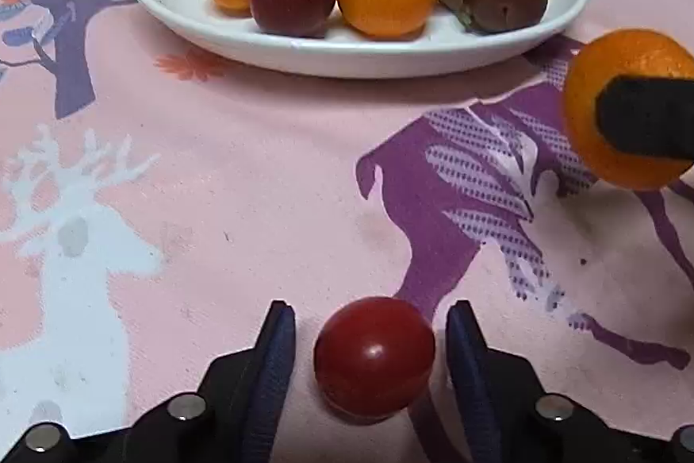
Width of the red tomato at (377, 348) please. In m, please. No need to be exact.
approximately 0.03 m
